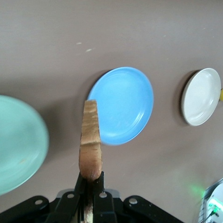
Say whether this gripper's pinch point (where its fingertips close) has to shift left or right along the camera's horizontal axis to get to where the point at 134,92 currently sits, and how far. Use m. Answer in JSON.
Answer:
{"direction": "right", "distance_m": 0.079}

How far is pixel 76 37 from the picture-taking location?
0.374 meters

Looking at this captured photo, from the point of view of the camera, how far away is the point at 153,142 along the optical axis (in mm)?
586

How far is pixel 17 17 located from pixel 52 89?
0.144 metres

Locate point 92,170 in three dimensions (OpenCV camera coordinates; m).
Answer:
(-0.014, 0.044, 0.132)

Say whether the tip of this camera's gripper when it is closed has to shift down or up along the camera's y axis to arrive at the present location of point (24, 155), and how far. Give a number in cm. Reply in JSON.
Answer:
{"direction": "down", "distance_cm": 2.8}

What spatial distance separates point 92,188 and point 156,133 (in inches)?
18.64

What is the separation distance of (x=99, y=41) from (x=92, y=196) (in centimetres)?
35.5

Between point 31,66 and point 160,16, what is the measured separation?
35.3cm

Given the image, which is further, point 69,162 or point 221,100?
point 221,100

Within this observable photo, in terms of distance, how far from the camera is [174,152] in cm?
66.2

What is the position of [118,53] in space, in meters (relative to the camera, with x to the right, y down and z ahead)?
(0.016, -0.139, 0.436)

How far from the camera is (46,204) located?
0.352 feet

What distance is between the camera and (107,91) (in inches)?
17.15

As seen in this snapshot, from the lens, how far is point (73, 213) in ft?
0.315

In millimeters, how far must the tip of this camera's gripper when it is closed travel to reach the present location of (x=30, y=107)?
236

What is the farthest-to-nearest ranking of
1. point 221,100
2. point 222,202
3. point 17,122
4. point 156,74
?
point 222,202
point 221,100
point 156,74
point 17,122

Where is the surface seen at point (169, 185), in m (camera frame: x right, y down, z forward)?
(0.226, 0.288, 0.704)

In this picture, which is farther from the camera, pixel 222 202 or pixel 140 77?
pixel 222 202

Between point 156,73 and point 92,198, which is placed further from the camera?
point 156,73

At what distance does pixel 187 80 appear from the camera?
59.6cm

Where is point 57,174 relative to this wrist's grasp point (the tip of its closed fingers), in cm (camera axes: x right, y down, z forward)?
(-11.3, 9.0, 26.6)

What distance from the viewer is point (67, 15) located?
353mm

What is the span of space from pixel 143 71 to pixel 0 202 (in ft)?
1.513

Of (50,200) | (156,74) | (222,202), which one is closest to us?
(50,200)

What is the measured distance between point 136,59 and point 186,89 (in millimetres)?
215

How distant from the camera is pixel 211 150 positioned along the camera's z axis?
2.649ft
